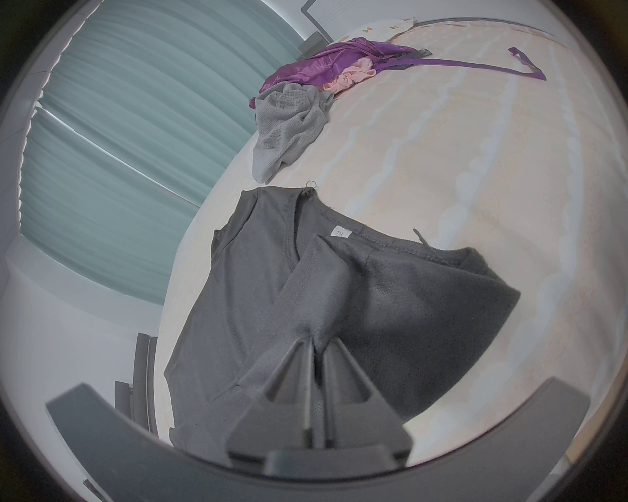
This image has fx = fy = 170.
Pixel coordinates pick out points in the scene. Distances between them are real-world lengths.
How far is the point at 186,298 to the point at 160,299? 231.8 cm
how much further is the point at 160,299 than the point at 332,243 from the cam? 166.8 cm
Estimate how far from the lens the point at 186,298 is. 40.0 cm
